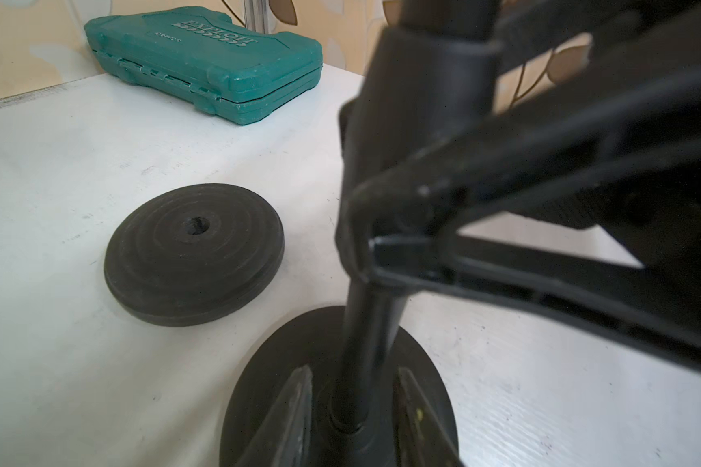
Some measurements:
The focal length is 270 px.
Prompt: how much do we shift the wrist sideways to center the fingers on the green case at [181, 51]
A. left by 191 millimeters B. right by 191 millimeters
Response: A

Prompt: I'm the arm. In my wrist camera, how far is the green case at [181, 51] above or below where I'm pointing?
A. up by 118 millimeters B. down by 118 millimeters
Response: A

Prompt: How much farther forward along the tool axis is the green case at [181, 51] than the fingertips?
A. 139 millimeters B. 66 millimeters C. 293 millimeters
Response: C

